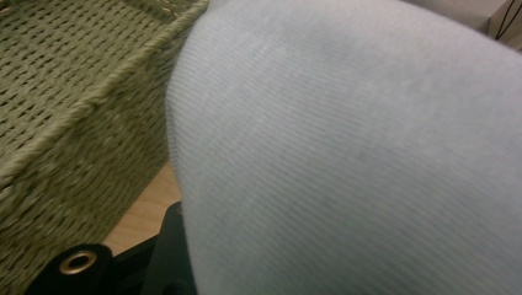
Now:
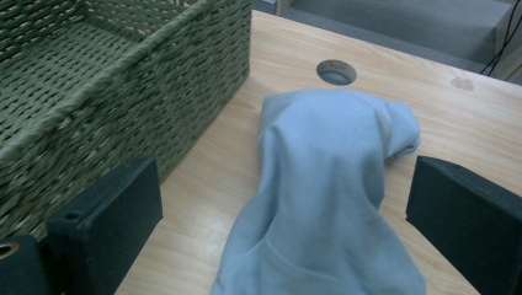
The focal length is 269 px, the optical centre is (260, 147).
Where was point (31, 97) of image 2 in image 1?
[25, 61]
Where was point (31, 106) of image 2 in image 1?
[26, 71]
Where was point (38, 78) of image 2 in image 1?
[31, 39]
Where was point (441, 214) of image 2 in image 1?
on the gripper
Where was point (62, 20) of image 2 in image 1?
out of view
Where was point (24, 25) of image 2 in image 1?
out of view
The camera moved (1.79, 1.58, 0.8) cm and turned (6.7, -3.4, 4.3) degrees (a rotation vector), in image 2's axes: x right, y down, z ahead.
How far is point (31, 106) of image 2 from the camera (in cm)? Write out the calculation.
In image 1: (26, 71)
Lens distortion: small
With the camera's turn undone = (26, 71) rotated by (-6.7, 3.4, -4.3) degrees = (54, 123)
Shift in x = 54 - 31 = 23 px
Pixels from centre = 54 - 260 = -206 px
Depth = (focal length · move right - pixels from centre · move ahead) / shift = (269 · 1.79 - (-206) · 0.8) / 23 = (481.51 - (-164.8)) / 23 = 646.31 / 23 = 28.1 cm
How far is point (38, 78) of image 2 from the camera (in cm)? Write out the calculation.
In image 1: (31, 39)
Lens distortion: small
With the camera's turn undone = (31, 39) rotated by (-6.7, 3.4, -4.3) degrees = (59, 93)
Shift in x = 59 - 38 = 21 px
Pixels from centre = 59 - 260 = -201 px
Depth = (focal length · move right - pixels from centre · move ahead) / shift = (269 · 1.79 - (-201) · 0.8) / 21 = (481.51 - (-160.8)) / 21 = 642.31 / 21 = 30.6 cm
